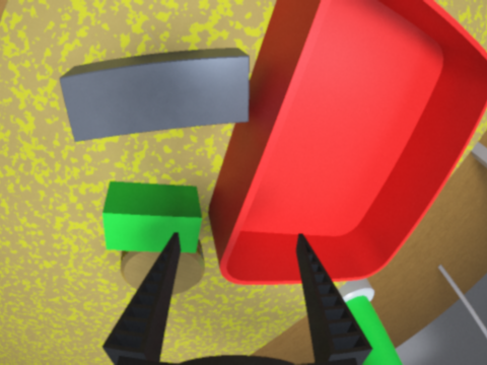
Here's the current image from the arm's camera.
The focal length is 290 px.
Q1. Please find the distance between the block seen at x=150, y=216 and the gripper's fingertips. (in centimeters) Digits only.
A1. 7.5

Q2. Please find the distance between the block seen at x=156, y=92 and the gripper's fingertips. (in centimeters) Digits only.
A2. 10.8

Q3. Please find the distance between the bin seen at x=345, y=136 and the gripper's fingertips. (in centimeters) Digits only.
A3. 15.0

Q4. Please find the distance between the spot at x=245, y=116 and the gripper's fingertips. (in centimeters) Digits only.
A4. 8.4

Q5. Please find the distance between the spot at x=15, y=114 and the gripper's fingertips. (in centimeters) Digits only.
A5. 20.1

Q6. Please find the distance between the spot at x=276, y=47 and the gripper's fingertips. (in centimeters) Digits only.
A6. 12.9

